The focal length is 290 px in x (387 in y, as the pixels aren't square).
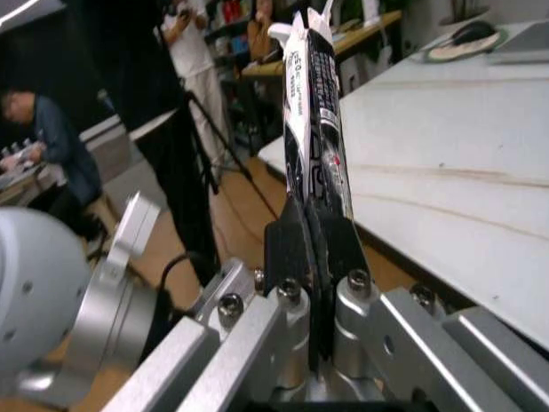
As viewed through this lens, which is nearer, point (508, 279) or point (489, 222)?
point (508, 279)

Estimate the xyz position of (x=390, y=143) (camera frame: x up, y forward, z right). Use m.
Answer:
(0.099, 0.607, 0.245)

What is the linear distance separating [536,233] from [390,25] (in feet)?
6.113

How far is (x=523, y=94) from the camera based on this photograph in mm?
557

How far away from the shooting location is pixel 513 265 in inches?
12.39

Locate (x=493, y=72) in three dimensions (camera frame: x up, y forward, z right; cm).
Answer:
(23.7, 67.6, 51.9)

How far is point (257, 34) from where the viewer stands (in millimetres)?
2411

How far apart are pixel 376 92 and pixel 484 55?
279mm

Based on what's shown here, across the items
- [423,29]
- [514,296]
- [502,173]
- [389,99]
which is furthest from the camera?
[423,29]

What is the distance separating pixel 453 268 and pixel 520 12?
8.927 feet

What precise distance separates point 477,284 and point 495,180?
0.560 ft

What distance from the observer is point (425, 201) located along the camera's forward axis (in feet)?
1.445

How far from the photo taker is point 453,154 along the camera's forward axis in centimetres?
50.0

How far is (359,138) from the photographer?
2.219 ft

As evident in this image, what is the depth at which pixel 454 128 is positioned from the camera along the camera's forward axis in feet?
1.834

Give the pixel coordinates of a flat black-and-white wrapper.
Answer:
(315,127)

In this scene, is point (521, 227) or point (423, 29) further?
point (423, 29)

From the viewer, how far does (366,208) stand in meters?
0.480
